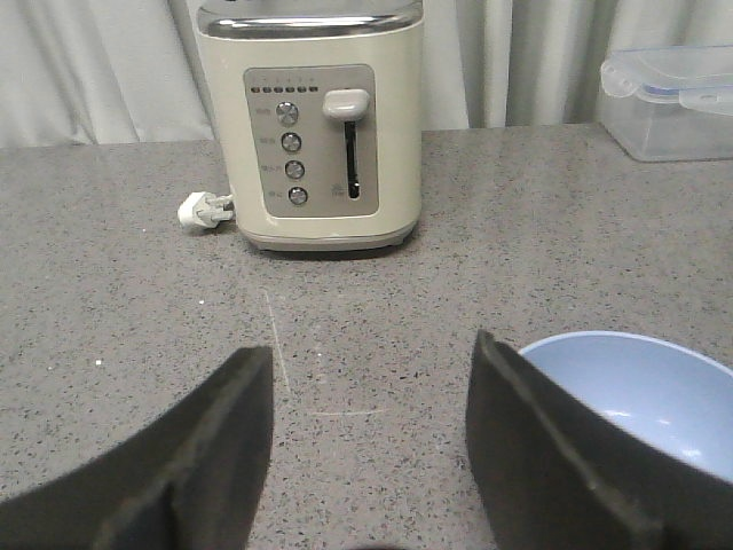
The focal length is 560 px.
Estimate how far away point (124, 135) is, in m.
0.651
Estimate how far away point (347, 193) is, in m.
0.399
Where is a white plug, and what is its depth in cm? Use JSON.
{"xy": [202, 211], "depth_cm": 46.7}
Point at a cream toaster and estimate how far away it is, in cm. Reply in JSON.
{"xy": [314, 80], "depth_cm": 35.2}
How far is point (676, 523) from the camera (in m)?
0.061
